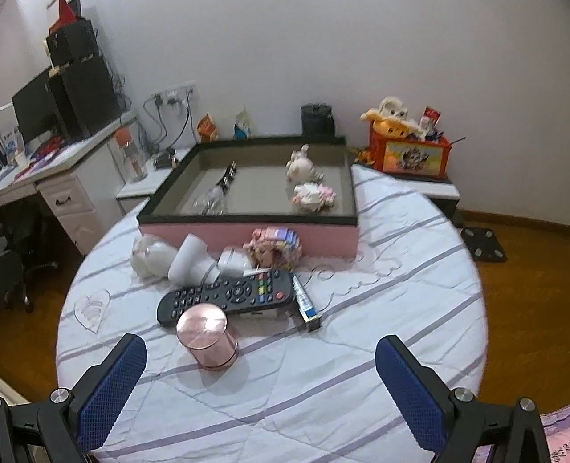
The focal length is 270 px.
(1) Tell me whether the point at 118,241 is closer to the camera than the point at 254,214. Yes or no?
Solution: No.
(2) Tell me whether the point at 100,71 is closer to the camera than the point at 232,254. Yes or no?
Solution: No.
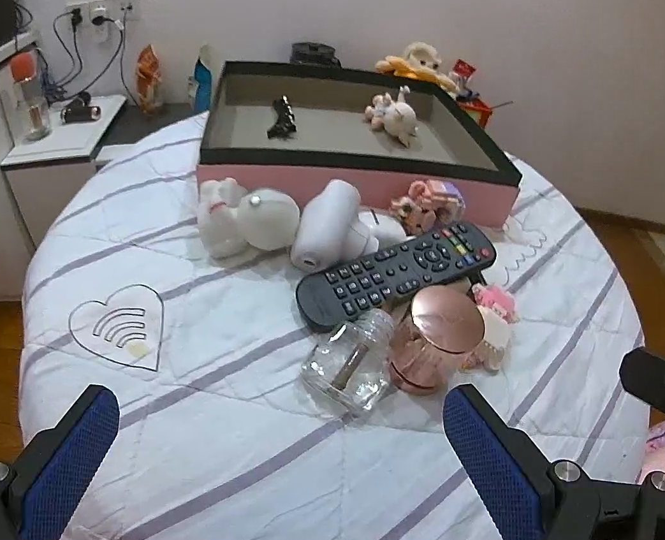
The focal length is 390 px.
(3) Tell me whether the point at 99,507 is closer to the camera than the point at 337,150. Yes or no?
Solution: Yes.
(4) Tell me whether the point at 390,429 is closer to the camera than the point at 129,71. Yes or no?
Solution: Yes.
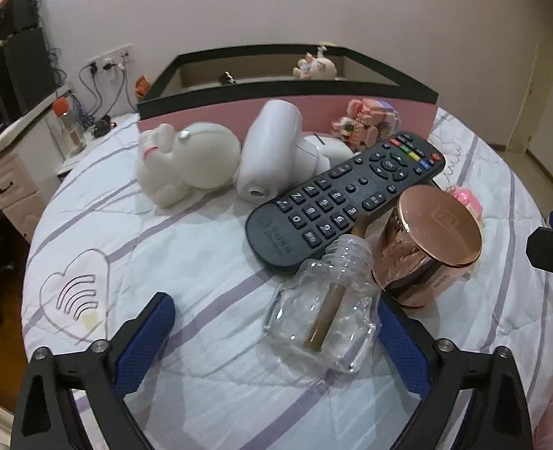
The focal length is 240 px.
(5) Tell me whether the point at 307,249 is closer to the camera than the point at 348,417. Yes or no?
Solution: No.
